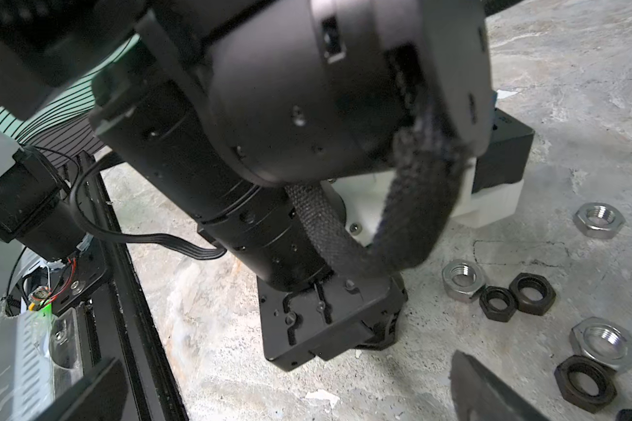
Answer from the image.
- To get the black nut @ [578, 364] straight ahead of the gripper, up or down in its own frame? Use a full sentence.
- In gripper coordinates, the vertical direction toward the black nut @ [578, 364] is down.
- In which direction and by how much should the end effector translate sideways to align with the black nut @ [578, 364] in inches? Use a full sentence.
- The off-center distance of the black nut @ [578, 364] from the gripper centerline is 6.1 inches to the right.
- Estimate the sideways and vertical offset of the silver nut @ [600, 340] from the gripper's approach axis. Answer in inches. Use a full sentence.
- The alignment correction needed for the silver nut @ [600, 340] in the end effector's frame is 6.8 inches to the right and 2.4 inches down.
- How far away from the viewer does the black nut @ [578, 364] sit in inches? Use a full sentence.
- Judging by eye, the black nut @ [578, 364] is 6.7 inches from the camera.
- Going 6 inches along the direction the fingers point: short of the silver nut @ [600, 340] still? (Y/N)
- N
